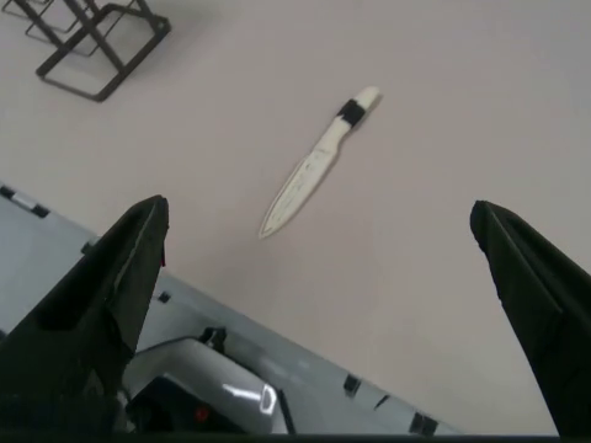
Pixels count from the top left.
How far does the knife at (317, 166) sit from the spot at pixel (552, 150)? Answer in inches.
Around 9 inches.

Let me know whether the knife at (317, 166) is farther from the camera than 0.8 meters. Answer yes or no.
no

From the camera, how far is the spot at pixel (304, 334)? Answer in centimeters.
Maybe 33 centimeters.

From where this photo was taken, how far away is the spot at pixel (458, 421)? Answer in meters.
It's about 0.29 meters away.

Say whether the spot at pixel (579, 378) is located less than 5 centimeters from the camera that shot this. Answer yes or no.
no

